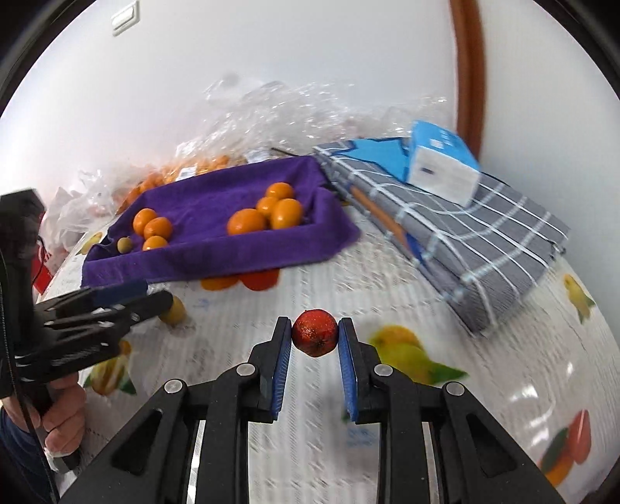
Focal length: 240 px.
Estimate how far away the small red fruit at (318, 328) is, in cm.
11.7
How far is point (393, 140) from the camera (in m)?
0.360
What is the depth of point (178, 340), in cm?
17.0
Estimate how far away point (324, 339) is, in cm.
11.0
